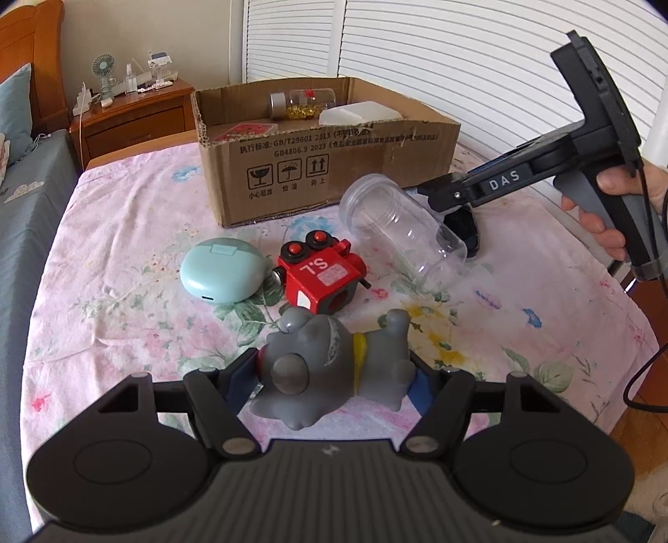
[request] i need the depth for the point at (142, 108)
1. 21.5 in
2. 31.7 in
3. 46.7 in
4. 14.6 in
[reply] 2.
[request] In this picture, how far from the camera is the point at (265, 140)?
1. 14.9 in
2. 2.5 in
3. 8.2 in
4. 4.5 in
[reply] 3.
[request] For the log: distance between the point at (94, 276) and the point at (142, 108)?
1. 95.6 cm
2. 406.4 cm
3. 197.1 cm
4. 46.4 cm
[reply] 1.
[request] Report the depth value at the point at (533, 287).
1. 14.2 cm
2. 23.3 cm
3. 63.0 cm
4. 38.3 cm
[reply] 2.
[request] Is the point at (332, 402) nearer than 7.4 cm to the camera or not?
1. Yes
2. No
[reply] 2.
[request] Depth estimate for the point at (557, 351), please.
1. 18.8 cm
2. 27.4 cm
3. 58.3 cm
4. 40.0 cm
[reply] 1.
